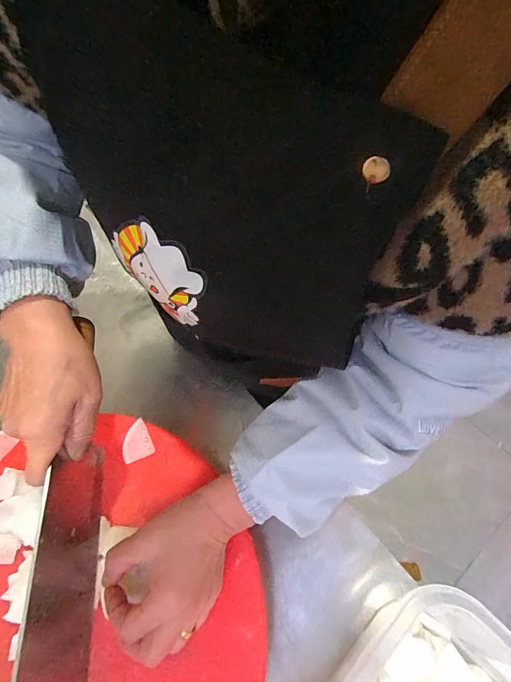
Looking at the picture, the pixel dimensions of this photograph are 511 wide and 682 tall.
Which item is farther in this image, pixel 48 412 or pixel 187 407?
pixel 187 407

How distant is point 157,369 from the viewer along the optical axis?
0.49 m

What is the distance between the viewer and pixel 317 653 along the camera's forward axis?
0.33 m

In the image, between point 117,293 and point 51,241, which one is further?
point 117,293

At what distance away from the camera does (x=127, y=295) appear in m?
0.57

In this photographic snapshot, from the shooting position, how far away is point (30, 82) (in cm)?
24.4

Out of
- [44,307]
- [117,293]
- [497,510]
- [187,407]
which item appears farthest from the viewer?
[497,510]

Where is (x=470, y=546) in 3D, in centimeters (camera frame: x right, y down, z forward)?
(63.2, 60.3, 102.1)

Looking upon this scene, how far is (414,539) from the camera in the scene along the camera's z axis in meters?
1.04

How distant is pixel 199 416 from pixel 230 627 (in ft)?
0.73

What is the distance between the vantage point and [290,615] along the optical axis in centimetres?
34.7

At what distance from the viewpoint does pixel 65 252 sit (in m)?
0.28

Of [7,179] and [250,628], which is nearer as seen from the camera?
[7,179]

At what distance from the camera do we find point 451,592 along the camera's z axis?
26.6 centimetres

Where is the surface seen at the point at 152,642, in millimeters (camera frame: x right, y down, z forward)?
(-79, 231, 266)

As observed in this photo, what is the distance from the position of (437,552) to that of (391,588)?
859mm

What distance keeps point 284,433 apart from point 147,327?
32.4 centimetres

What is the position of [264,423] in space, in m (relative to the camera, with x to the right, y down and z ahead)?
(0.008, 0.073, 0.305)

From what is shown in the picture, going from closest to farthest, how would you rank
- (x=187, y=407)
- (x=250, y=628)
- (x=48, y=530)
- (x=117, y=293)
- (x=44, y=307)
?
(x=48, y=530)
(x=44, y=307)
(x=250, y=628)
(x=187, y=407)
(x=117, y=293)

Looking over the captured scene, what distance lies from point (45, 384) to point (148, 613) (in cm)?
18.9

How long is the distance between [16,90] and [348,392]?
13.17 inches

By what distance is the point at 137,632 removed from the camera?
0.27 meters

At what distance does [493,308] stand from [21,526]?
43.1 cm
